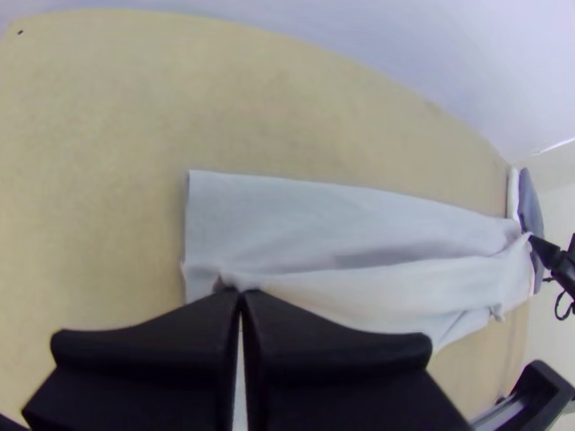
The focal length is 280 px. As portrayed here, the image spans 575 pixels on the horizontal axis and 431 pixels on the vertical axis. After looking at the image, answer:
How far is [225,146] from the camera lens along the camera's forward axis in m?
0.205

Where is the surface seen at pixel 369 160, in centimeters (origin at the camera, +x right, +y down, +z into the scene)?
(8.8, -5.8, 27.9)

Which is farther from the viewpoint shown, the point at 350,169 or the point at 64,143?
the point at 350,169

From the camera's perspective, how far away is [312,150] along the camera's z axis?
0.800 feet

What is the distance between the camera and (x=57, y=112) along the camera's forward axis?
144 mm

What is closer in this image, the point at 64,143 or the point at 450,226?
the point at 64,143

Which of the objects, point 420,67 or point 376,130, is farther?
point 420,67

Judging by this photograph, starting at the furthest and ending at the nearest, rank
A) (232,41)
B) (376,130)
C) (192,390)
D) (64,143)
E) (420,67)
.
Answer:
(420,67)
(376,130)
(232,41)
(64,143)
(192,390)

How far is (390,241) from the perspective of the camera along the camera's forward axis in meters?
0.251

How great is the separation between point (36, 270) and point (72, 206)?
0.172ft

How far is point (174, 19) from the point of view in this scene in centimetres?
20.7

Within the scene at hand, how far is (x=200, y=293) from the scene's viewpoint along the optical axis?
6.81 inches

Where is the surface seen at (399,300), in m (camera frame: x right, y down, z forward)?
(0.112, 0.081, 0.245)

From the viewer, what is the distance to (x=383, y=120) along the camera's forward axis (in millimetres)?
308

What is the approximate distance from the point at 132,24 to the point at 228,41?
3.89 inches

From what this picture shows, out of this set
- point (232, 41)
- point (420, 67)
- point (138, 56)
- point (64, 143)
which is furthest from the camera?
point (420, 67)

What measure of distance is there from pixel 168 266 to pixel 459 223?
0.342 metres

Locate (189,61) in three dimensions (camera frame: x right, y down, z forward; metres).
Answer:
(-0.081, -0.137, 0.205)

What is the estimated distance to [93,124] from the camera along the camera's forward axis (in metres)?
0.158

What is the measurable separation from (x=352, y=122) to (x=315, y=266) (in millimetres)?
162

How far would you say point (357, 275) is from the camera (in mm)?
225

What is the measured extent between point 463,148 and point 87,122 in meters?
0.550

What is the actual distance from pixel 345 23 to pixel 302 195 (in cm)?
33.4
